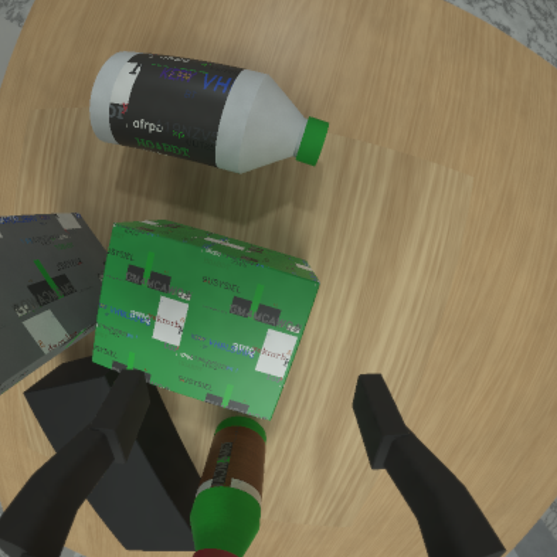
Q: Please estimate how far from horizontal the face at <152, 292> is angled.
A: 0 deg
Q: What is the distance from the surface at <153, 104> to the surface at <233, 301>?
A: 4.7 inches
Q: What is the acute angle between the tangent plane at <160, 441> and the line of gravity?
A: 0 deg
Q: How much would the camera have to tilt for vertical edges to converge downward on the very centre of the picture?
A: 10 deg
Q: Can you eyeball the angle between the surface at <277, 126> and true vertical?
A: 53 deg
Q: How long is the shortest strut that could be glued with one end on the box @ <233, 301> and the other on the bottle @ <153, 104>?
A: 1.7 inches
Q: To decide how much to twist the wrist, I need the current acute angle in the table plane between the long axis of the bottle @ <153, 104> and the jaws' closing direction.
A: 17 deg
